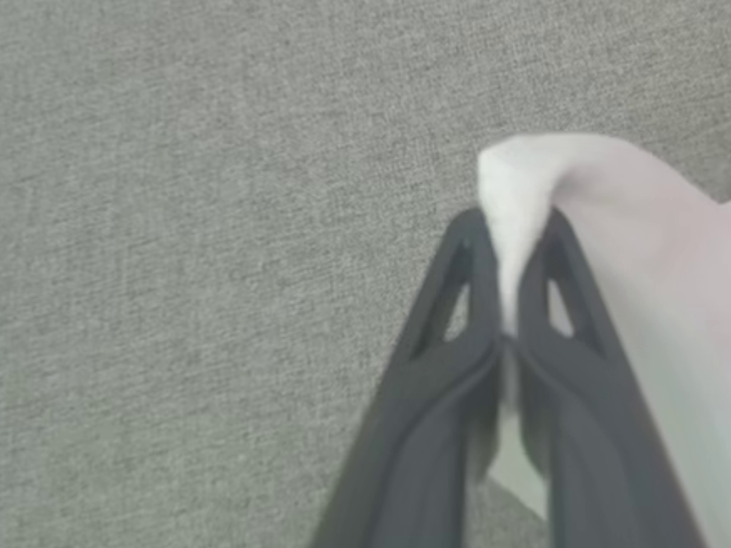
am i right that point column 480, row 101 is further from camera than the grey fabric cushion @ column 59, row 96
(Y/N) N
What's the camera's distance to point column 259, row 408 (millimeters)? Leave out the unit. 199
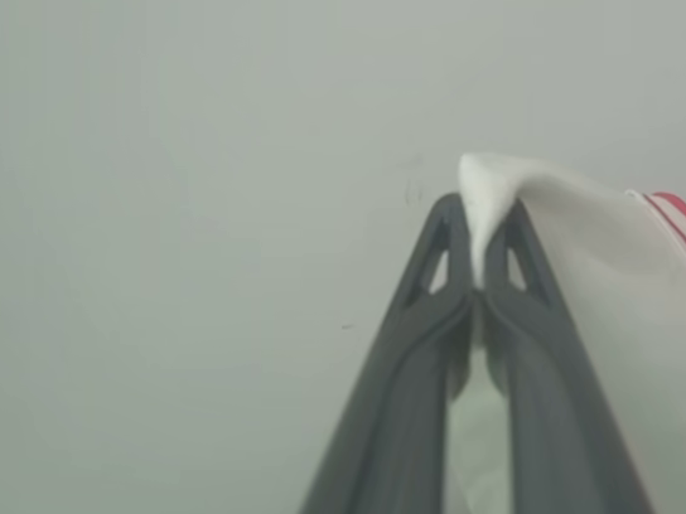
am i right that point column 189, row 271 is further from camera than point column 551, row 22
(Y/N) Y
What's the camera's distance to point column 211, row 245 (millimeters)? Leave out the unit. 582
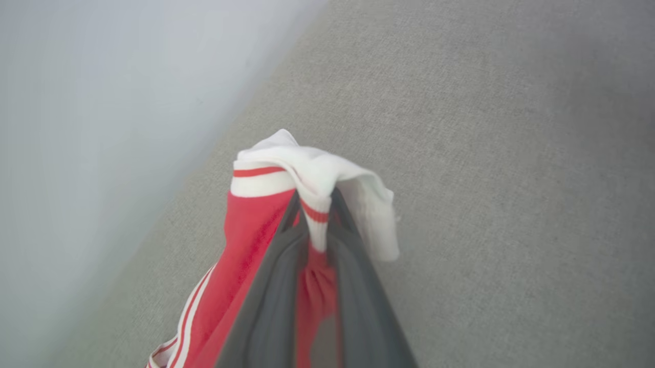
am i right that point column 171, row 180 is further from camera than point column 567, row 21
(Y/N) Y
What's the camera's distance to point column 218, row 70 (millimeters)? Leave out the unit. 466
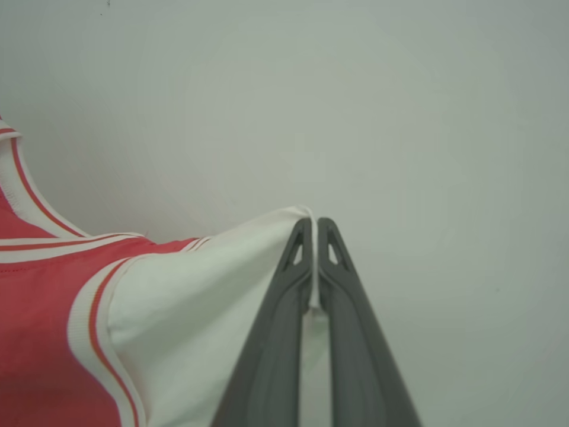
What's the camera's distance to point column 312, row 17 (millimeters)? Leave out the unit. 316
